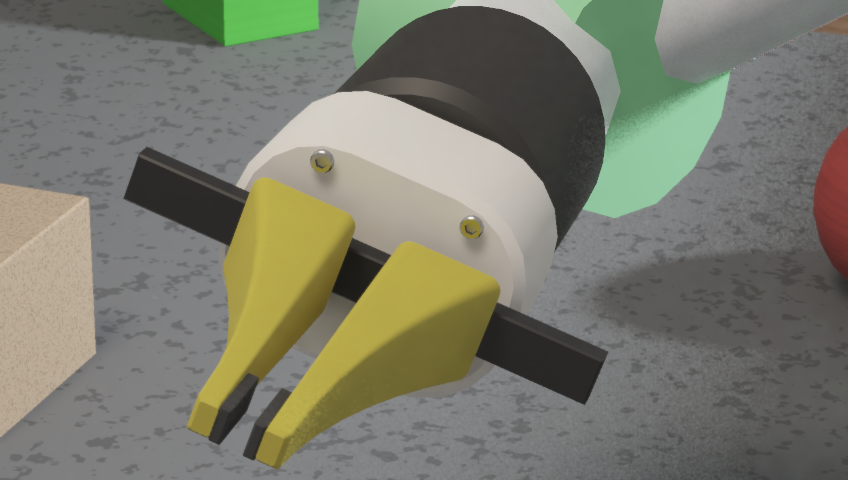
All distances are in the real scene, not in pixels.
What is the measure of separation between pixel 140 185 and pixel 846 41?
0.736 m

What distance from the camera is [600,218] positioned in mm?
1165

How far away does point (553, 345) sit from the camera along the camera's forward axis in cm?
64.1

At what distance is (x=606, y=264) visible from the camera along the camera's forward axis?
44.33 inches

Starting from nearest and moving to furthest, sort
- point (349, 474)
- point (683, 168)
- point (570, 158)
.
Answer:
point (570, 158) → point (683, 168) → point (349, 474)

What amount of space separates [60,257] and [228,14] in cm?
32.9

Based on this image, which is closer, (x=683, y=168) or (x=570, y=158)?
(x=570, y=158)

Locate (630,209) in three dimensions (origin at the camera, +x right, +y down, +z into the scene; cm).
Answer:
(5.3, -0.8, 80.1)

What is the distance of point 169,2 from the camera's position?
4.523 ft

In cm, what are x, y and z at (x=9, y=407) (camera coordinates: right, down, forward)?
(-13.3, 5.4, 100.1)

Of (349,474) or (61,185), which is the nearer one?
(349,474)

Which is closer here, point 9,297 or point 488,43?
point 488,43

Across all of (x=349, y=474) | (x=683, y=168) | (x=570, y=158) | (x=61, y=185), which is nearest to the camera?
(x=570, y=158)

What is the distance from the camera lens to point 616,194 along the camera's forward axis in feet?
2.609

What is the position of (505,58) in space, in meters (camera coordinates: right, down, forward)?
(0.018, -0.041, 0.705)

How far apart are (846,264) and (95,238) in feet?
0.907

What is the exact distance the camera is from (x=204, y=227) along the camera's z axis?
0.651 metres

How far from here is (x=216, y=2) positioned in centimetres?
133.3

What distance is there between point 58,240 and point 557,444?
17.6cm

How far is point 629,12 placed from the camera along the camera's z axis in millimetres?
778

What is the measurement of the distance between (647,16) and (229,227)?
0.566ft

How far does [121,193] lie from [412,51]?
49.9 centimetres

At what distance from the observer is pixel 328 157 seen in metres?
0.645
